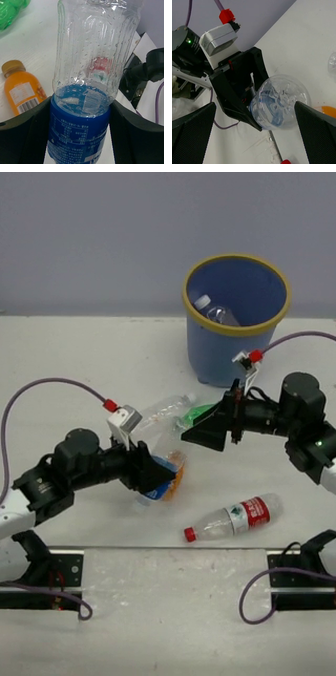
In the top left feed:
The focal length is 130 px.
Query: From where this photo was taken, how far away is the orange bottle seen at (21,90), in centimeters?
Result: 22.4 centimeters.
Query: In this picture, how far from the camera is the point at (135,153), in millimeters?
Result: 66 millimeters.
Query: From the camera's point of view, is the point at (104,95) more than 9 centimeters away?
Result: Yes.
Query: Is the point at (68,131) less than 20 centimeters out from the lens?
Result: Yes.
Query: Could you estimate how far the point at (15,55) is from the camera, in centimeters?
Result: 29.6 centimeters.
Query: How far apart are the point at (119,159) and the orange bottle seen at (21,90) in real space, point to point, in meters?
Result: 0.186 meters.
